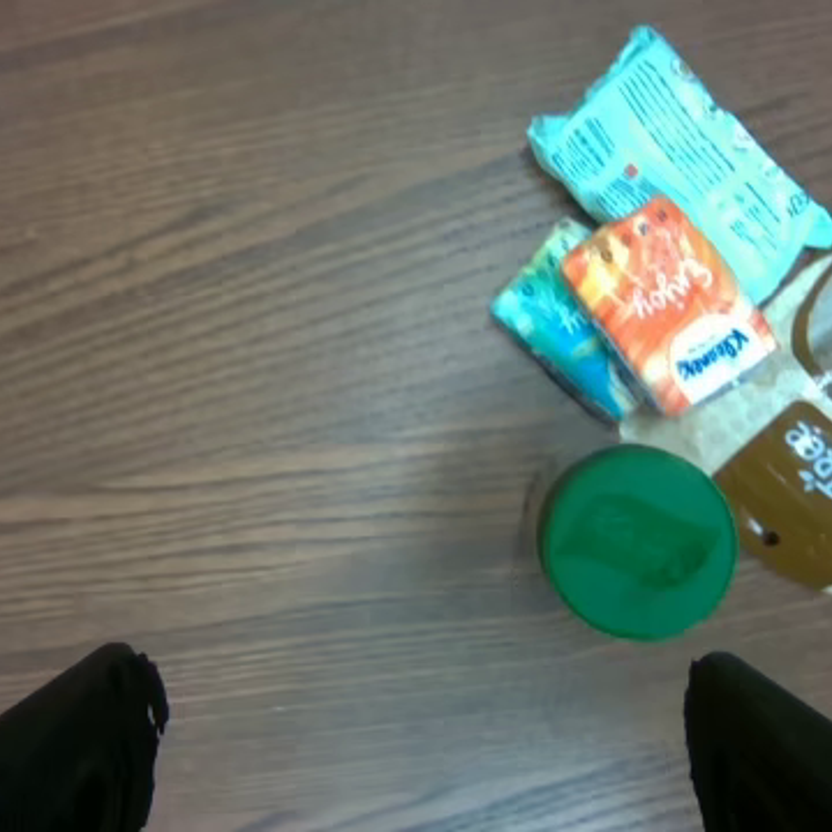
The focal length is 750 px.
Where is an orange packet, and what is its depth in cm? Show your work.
Location: (652, 278)
Opposite edges: (610, 224), (726, 383)
Span in the image = √((726 − 610)² + (383 − 224)²) = 197 px
Real span ≈ 7.5 cm
Distance from the camera = focal length × real span / span in the image = 750 × 7.5 / 197 = 28.6 cm
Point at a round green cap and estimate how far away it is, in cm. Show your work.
Location: (636, 535)
Opposite edges: (584, 461), (692, 622)
Span in the image = √((692 − 584)² + (622 − 461)²) = 194 px
Real span ≈ 6.6 cm
Distance from the camera = focal length × real span / span in the image = 750 × 6.6 / 194 = 25.5 cm
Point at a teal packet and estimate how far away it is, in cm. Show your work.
Location: (645, 142)
Opposite edges: (590, 89), (775, 285)
Span in the image = √((775 − 590)² + (285 − 89)²) = 270 px
Real span ≈ 11.4 cm
Distance from the camera = focal length × real span / span in the image = 750 × 11.4 / 270 = 31.7 cm
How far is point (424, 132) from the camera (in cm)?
34.3
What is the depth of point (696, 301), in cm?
28.2
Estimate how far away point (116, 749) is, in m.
0.083
